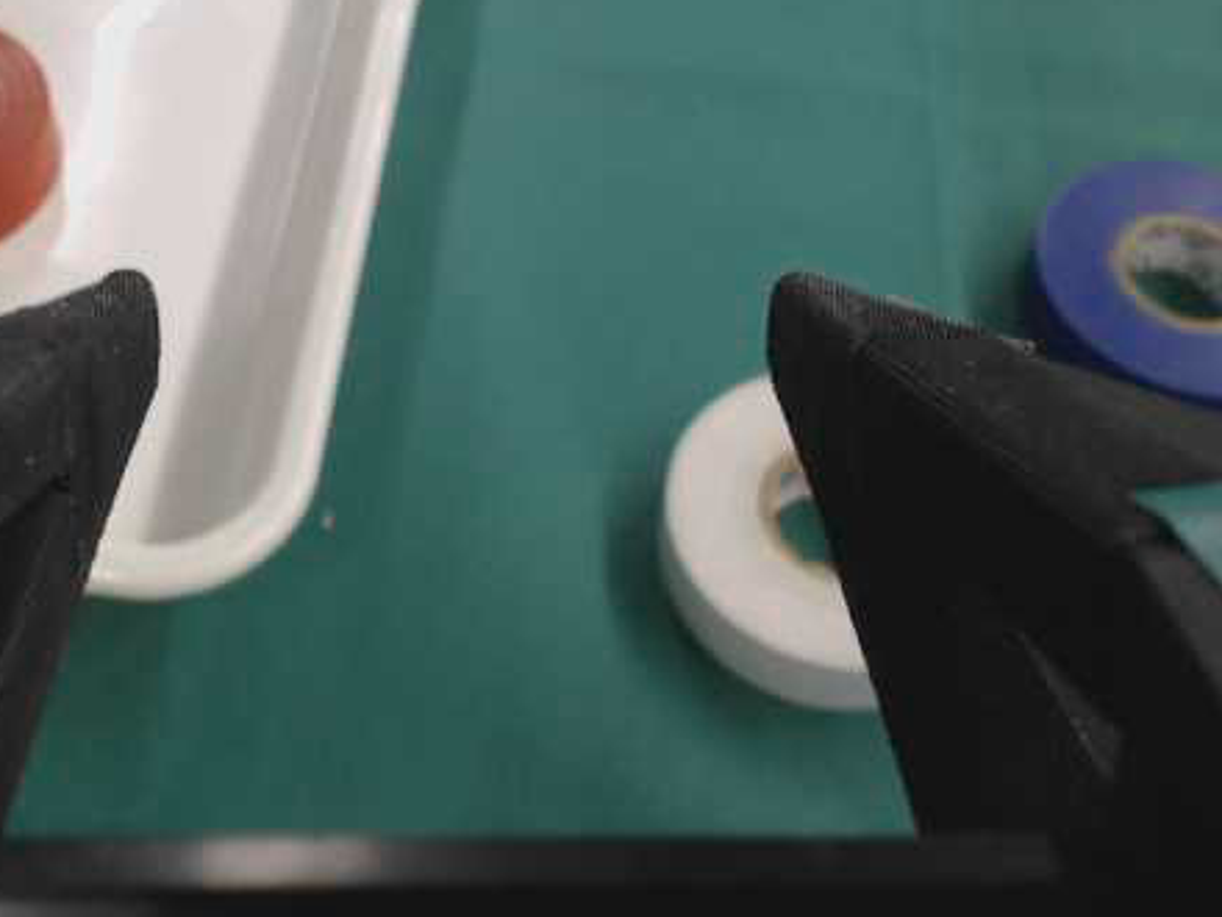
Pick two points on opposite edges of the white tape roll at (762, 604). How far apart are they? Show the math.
Actual size ≈ 6.4 cm
Edge pixels: (698, 418), (790, 698)
Size in pixels = √((790 − 698)² + (698 − 418)²) = 295 px
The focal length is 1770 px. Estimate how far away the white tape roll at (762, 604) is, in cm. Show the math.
Depth = focal length × actual size ÷ size in pixels = 1770 × 6.4 ÷ 295 = 38.4 cm
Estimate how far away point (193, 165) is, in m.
0.46
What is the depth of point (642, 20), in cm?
50.4
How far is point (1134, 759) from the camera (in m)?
0.09
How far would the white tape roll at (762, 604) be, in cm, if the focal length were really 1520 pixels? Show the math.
Depth = focal length × actual size ÷ size in pixels = 1520 × 6.4 ÷ 295 = 33.0 cm
